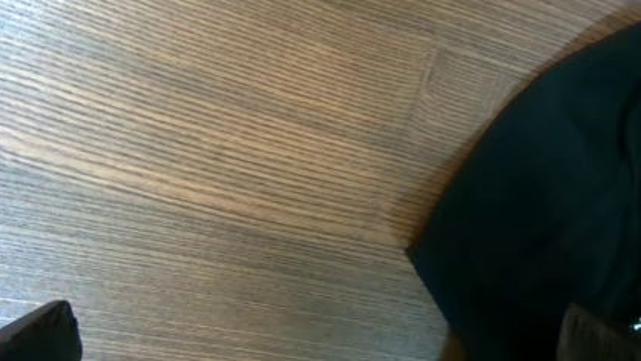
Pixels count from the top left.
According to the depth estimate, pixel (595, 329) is 3.3 inches from the camera.
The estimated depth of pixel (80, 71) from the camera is 7.5 inches.
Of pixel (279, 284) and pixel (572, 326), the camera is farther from pixel (279, 284).
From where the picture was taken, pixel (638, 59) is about 9.1 inches away.
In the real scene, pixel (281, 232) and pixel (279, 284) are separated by 1.0 inches, point to point.
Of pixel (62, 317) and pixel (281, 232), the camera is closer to pixel (62, 317).
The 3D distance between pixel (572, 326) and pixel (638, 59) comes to 7.7 inches.
